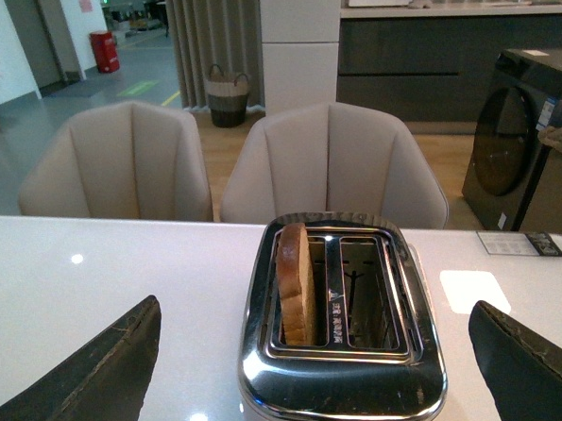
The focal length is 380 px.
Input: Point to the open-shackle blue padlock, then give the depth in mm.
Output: The camera can't see the open-shackle blue padlock from here.
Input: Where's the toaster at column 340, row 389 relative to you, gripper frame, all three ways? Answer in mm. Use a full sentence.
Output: Relative to the gripper's fingertips, the toaster at column 340, row 389 is positioned 30 millimeters to the right, 148 millimeters down and 86 millimeters forward.
